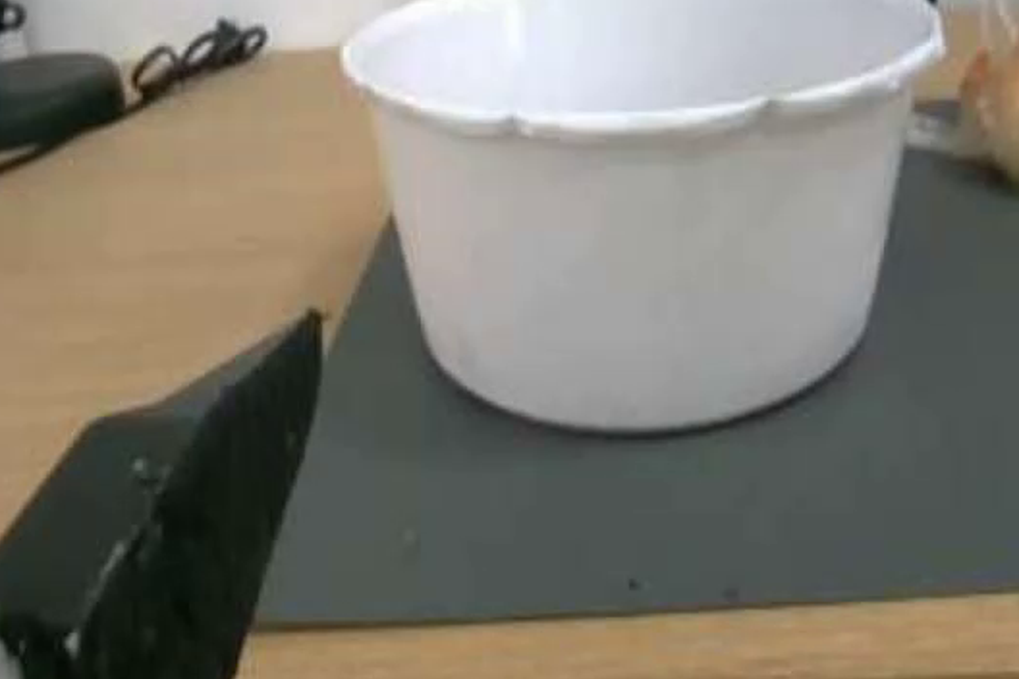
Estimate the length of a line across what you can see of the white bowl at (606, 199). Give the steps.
True span ≈ 17.5 cm
Edges: (399, 228), (898, 160)
Span in the image = √((898 − 399)² + (228 − 160)²) = 504 px
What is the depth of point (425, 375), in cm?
37.0
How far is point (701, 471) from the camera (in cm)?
31.0
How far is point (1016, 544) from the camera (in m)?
0.28
